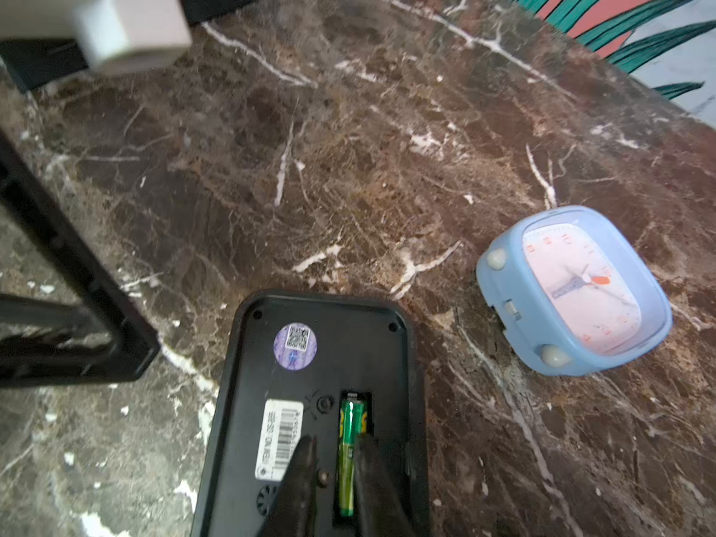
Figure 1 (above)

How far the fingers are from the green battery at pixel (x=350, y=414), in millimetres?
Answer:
58 mm
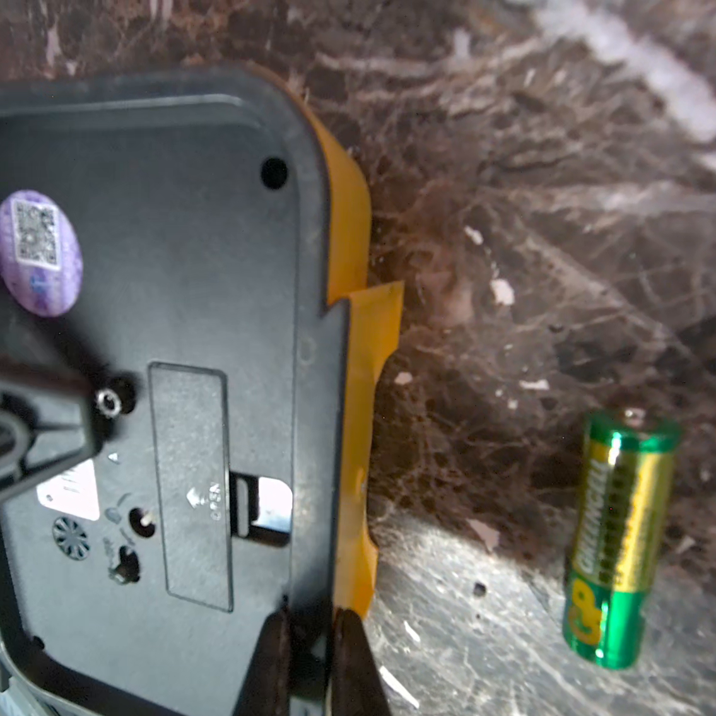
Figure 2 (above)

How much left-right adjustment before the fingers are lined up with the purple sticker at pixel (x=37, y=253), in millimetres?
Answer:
64 mm to the left
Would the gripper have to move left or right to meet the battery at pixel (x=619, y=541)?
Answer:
Right
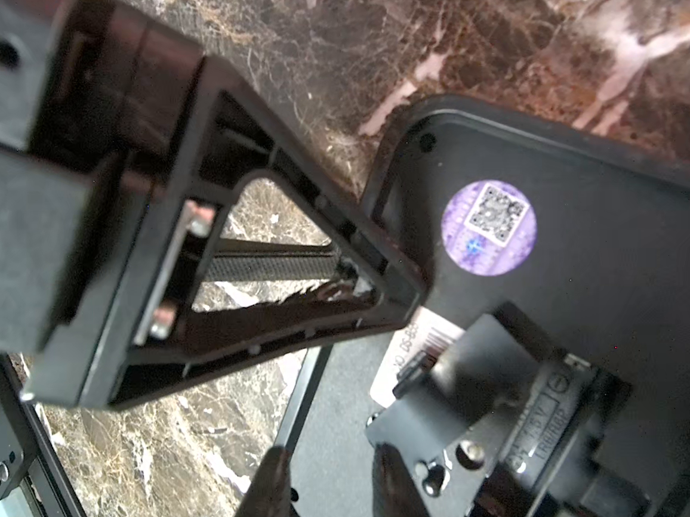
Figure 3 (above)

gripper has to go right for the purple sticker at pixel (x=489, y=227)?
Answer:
Yes
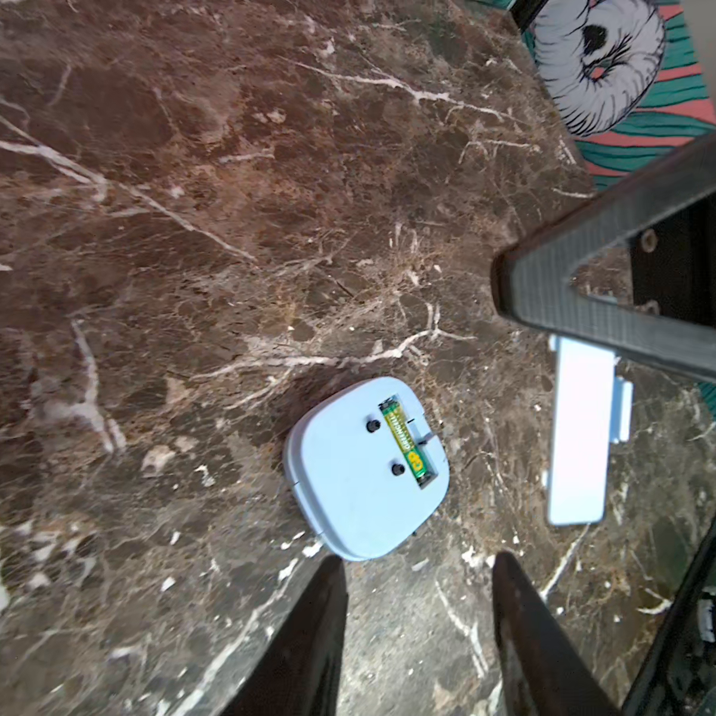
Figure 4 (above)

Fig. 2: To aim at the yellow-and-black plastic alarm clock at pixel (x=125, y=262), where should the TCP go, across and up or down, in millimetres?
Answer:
40 mm to the left, then 69 mm up
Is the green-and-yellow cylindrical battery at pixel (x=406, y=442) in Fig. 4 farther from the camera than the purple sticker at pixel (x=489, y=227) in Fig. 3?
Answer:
Yes
